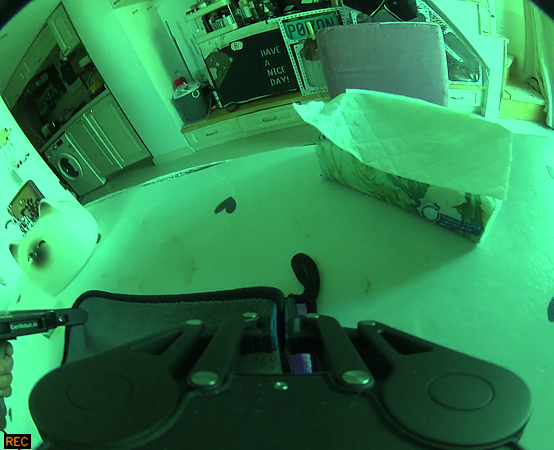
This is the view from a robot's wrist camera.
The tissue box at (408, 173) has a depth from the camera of 0.15 m.
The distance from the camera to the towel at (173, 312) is 0.21 m.
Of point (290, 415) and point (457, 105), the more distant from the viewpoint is point (457, 105).
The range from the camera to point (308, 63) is 1.33 m.
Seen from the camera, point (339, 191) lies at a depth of 0.25 m.
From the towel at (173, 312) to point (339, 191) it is 0.19 m.
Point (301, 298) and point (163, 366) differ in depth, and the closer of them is point (163, 366).
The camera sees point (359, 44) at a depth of 1.02 m.
